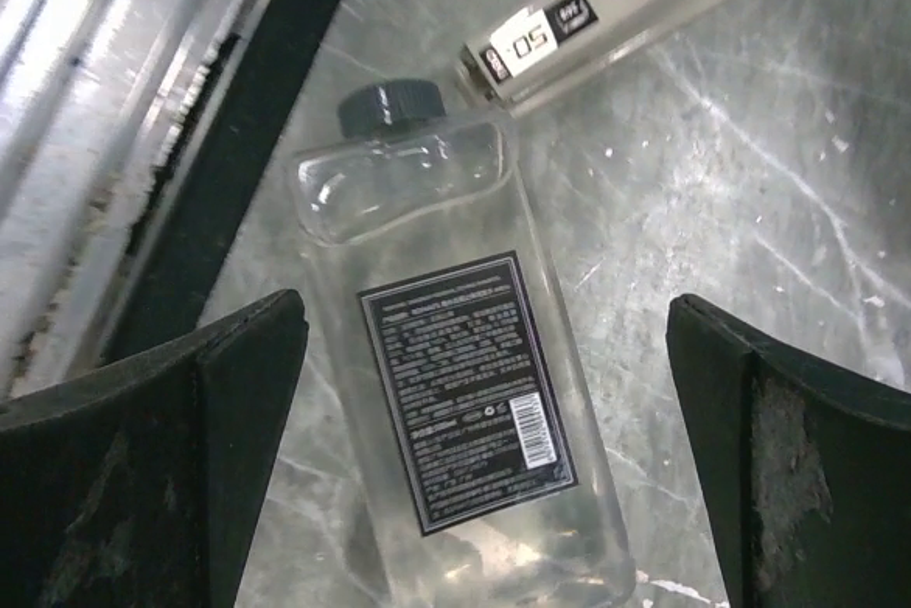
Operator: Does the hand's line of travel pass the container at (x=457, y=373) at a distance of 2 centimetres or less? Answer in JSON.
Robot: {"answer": false}
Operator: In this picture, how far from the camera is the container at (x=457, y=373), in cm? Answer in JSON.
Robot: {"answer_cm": 18.5}
